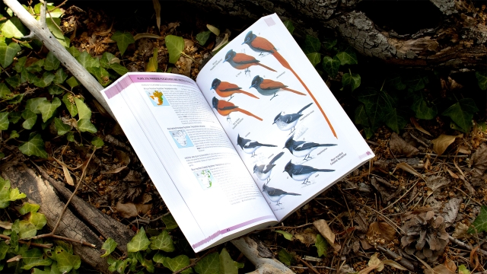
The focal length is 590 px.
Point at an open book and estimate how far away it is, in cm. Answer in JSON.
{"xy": [239, 135], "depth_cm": 71.7}
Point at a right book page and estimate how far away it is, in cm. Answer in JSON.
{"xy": [280, 116], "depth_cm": 70.8}
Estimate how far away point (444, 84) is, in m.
0.769
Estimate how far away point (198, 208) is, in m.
0.646
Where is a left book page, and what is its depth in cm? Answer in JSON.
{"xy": [189, 157], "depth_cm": 66.7}
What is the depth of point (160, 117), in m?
0.673
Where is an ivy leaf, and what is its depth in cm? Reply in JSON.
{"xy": [462, 113], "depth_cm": 75.2}
